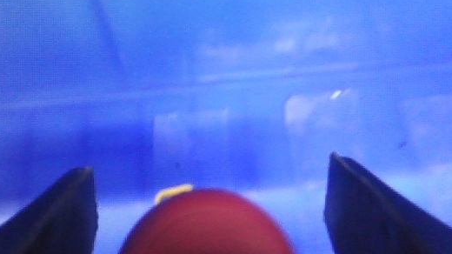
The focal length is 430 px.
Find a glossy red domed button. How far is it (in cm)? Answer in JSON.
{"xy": [206, 243], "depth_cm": 9.1}
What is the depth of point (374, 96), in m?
0.189
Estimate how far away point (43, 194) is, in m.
0.096
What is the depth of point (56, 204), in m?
0.091
